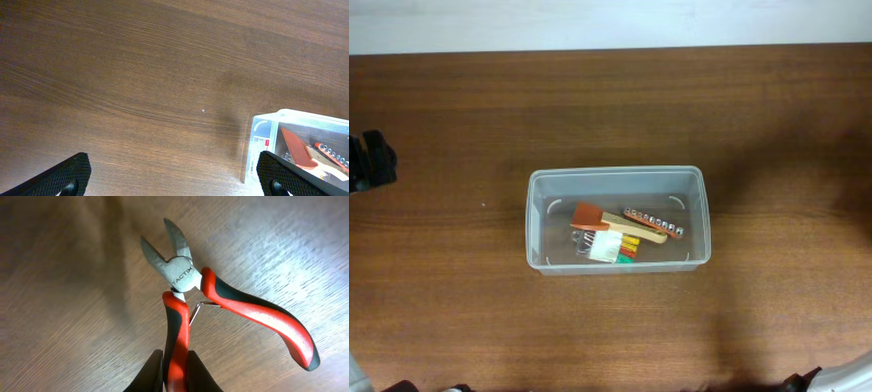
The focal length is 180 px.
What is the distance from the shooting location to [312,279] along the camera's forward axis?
142mm

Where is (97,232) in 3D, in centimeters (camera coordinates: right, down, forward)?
(-5.0, -4.1, 11.8)

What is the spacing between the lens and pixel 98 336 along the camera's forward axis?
160 mm

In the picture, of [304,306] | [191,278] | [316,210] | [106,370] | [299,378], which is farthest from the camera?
[299,378]

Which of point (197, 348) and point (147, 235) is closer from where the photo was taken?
point (147, 235)

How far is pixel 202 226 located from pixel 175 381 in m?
0.096

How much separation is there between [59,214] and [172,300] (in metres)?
0.096

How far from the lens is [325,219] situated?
120 mm

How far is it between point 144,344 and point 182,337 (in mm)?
98

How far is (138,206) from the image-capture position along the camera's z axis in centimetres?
11.2

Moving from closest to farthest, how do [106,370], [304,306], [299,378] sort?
1. [304,306]
2. [106,370]
3. [299,378]

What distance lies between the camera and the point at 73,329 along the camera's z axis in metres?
0.155

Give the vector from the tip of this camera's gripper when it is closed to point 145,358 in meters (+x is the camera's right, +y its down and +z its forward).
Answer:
(-0.027, 0.030, 0.082)

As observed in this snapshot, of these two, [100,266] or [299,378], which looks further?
[299,378]

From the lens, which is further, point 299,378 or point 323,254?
point 299,378

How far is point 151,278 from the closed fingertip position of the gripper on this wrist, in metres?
0.064

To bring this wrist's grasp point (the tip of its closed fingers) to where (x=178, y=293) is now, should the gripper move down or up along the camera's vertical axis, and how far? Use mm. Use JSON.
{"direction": "up", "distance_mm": 35}

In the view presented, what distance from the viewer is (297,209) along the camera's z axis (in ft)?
0.382

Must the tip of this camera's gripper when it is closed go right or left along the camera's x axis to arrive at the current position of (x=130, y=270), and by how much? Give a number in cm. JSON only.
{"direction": "left", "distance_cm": 3.1}

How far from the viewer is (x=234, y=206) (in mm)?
114

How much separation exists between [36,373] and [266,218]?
25.2cm

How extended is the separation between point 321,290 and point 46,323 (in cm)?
23.6

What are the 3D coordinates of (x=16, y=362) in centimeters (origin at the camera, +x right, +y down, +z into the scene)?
(-15.3, 6.8, 17.2)

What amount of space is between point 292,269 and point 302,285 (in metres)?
0.019

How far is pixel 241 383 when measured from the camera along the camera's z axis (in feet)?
0.668

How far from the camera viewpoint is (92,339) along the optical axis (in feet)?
0.532

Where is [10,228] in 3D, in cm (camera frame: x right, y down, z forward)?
(-10.6, -4.3, 11.5)
